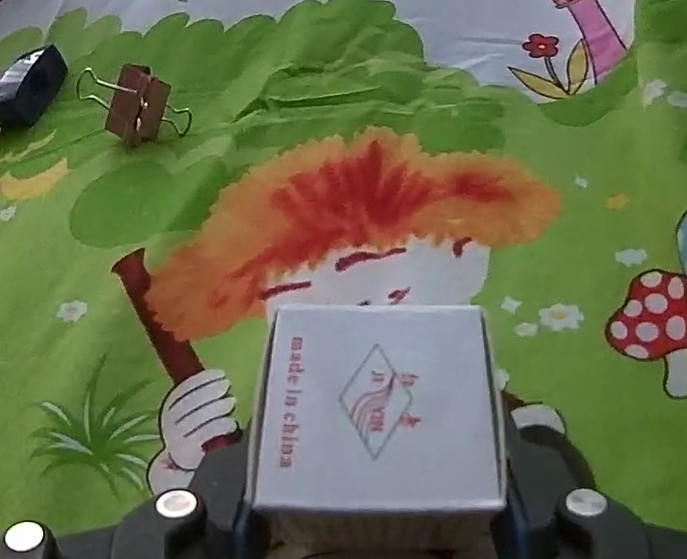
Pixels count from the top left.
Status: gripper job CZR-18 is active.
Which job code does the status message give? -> CZR-18
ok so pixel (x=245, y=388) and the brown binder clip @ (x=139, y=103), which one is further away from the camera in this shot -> the brown binder clip @ (x=139, y=103)
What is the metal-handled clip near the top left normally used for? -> Holding sheets of paper together
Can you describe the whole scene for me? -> A black gripper holds a small white box with red printing above a colorful cartoon-patterned cloth. The cloth shows a figure with fluffy orange hair on a green background with flowers, grass and a spotted mushroom. A brown binder clip and a small dark object lie on the cloth toward the upper left.
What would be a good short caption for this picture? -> Gripper holding a small white box over a cartoon cloth
